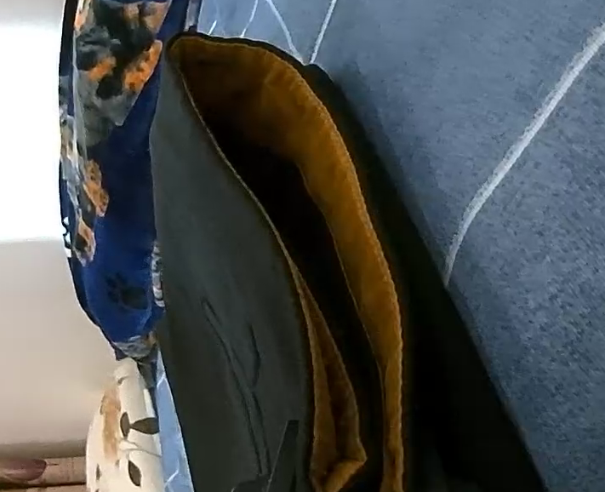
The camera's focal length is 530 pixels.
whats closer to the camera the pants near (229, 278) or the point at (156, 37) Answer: pants near (229, 278)
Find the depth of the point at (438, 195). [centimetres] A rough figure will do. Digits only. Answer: 13
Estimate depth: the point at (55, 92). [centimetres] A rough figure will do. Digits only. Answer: 68
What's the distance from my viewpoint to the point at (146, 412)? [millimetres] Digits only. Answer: 932
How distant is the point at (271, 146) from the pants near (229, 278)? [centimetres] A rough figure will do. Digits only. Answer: 5
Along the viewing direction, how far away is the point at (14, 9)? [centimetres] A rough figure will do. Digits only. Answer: 58
